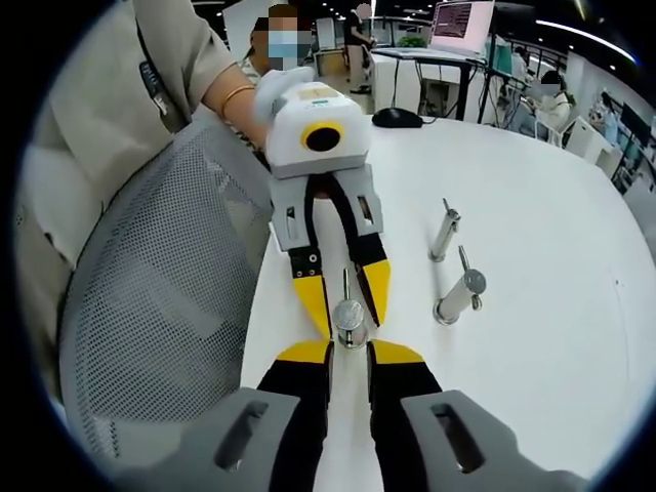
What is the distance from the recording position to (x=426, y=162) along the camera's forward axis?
0.313 m

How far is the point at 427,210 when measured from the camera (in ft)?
0.822

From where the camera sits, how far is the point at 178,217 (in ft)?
0.586

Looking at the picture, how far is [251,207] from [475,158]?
38.3 centimetres

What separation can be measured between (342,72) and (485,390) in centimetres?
515.8

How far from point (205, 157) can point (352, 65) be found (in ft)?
11.865

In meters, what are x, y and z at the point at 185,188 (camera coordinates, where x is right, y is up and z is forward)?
(-0.171, 0.064, 0.184)

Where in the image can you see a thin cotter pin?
(347, 285)

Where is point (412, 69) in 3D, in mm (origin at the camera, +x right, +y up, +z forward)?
(599, 1510, 1303)

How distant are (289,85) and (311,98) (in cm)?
3.0

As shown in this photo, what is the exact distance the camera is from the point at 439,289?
0.191m

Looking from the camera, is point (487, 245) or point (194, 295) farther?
point (487, 245)

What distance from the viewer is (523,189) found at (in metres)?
0.265

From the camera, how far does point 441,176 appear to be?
28.9 centimetres

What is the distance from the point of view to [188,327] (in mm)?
176

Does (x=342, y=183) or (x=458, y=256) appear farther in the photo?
(x=458, y=256)

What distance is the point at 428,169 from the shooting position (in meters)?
0.300

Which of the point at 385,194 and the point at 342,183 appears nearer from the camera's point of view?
the point at 342,183
